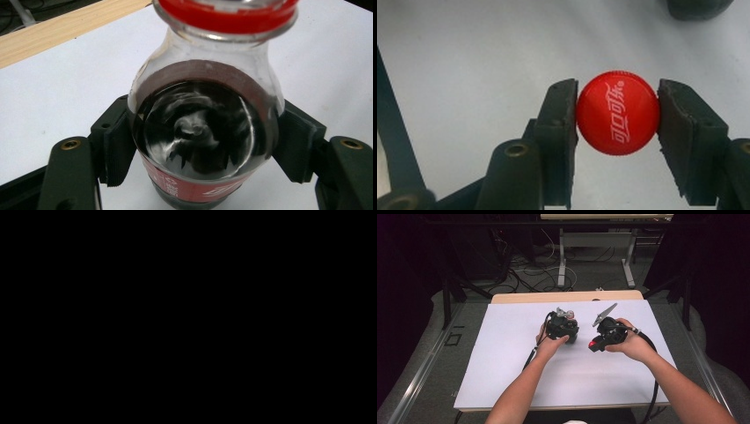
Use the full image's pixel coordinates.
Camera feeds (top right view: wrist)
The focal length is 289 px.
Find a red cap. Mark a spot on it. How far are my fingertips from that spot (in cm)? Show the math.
Where the fingertips would meet: pixel (614, 108), depth ≈ 11.2 cm
Red cap: pixel (617, 112), depth ≈ 9.7 cm
Ahead = object depth − fingertip depth = 9.7 − 11.2 = -1.5 cm
Right of the fingertips ≈ 0.0 cm
Down from the fingertips ≈ 0.0 cm
Distance = √(ahead² + right² + down²) = √((-1.5)² + 0.0² + 0.0²) = 1.5 cm
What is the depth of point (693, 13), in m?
0.23
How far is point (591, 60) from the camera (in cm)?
24.7
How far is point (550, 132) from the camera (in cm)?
7.5
